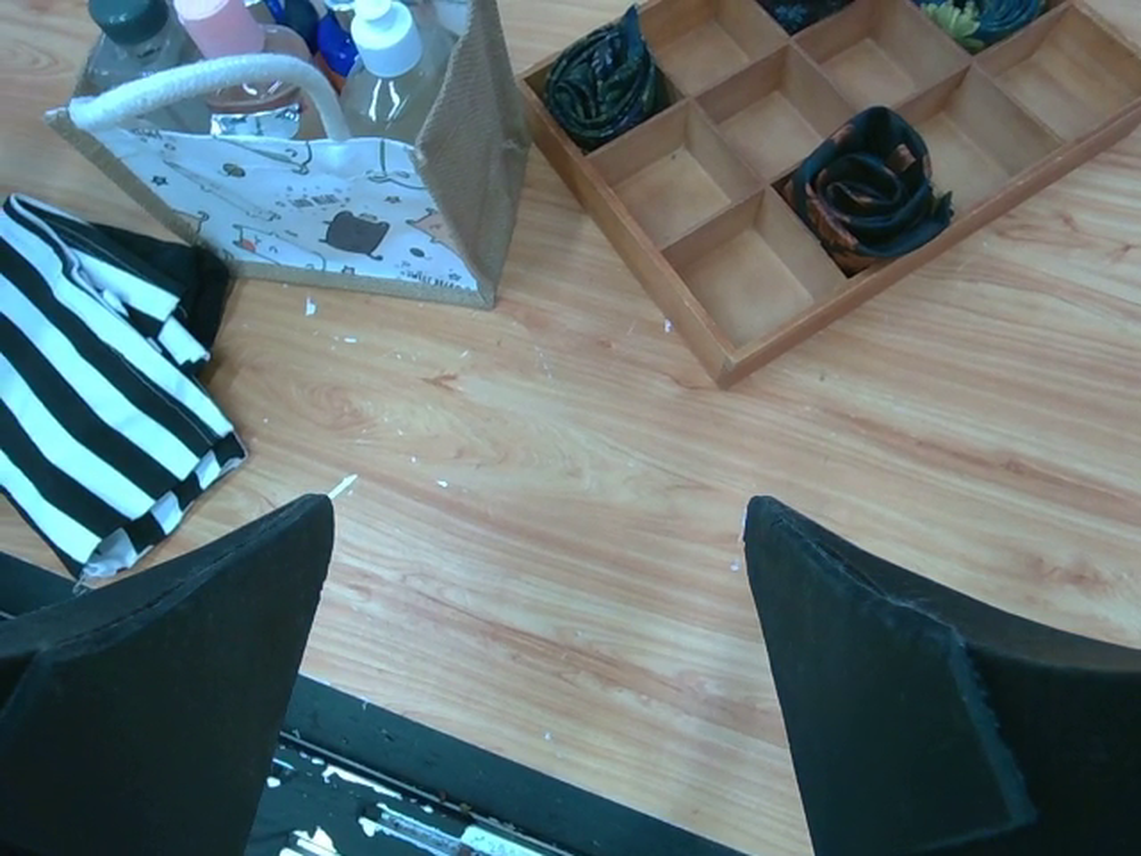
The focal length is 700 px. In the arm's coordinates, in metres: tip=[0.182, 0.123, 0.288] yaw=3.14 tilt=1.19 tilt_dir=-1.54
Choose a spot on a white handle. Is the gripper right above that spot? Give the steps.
White handle: at (168, 88)
Spot straight below the gripper: (589, 604)
Error right in the picture ≈ -0.146 m
Error up in the picture ≈ 0.171 m
Picture right, in the arm's axes = (cos(yaw), sin(yaw)) = (cos(3.14), sin(3.14)) = (-1.000, 0.002)
Picture up, in the arm's axes = (-sin(yaw), cos(yaw)) = (-0.002, -1.000)
Move = error right × picture right + error up × picture up = -0.146 × (-1.000, 0.002) + 0.171 × (-0.002, -1.000) = (0.146, -0.171) m
New position = tip + move = (0.182, 0.123) + (0.146, -0.171) = (0.328, -0.048) m
Length of the move = √(0.146² + (-0.171)²) = 0.225 m
Lined up (within 0.02 m)? 0.225 ≥ 0.02, so no
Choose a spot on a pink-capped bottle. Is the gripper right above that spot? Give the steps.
Pink-capped bottle: at (255, 107)
Spot straight below the gripper: (589, 604)
Error right in the picture ≈ -0.162 m
Error up in the picture ≈ 0.236 m
Picture right, in the arm's axes = (cos(yaw), sin(yaw)) = (cos(3.14), sin(3.14)) = (-1.000, 0.002)
Picture up, in the arm's axes = (-sin(yaw), cos(yaw)) = (-0.002, -1.000)
Move = error right × picture right + error up × picture up = -0.162 × (-1.000, 0.002) + 0.236 × (-0.002, -1.000) = (0.162, -0.236) m
New position = tip + move = (0.182, 0.123) + (0.162, -0.236) = (0.344, -0.113) m
Length of the move = √(0.162² + (-0.236)²) = 0.286 m
Lined up (within 0.02 m)? 0.286 ≥ 0.02, so no
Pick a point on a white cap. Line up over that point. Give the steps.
White cap: at (385, 34)
Spot straight below the gripper: (589, 604)
Error right in the picture ≈ -0.087 m
Error up in the picture ≈ 0.252 m
Picture right, in the arm's axes = (cos(yaw), sin(yaw)) = (cos(3.14), sin(3.14)) = (-1.000, 0.002)
Picture up, in the arm's axes = (-sin(yaw), cos(yaw)) = (-0.002, -1.000)
Move = error right × picture right + error up × picture up = -0.087 × (-1.000, 0.002) + 0.252 × (-0.002, -1.000) = (0.086, -0.252) m
New position = tip + move = (0.182, 0.123) + (0.086, -0.252) = (0.268, -0.129) m
Length of the move = √(0.086² + (-0.252)²) = 0.266 m
Lined up to begin with (within 0.02 m)? 0.266 ≥ 0.02, so no
